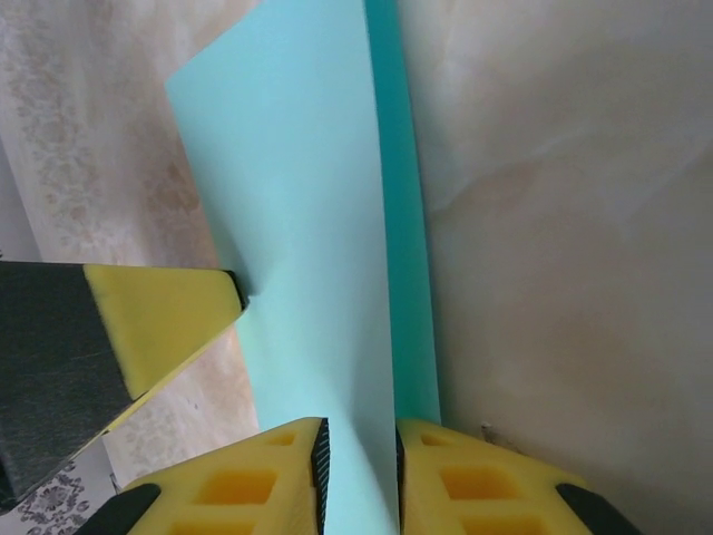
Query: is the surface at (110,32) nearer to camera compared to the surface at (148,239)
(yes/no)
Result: yes
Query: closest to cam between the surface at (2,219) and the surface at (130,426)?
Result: the surface at (130,426)
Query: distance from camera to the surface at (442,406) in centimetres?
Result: 9.2 cm
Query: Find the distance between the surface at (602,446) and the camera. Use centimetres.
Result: 6.9 cm
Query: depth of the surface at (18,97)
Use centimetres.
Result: 37.1 cm
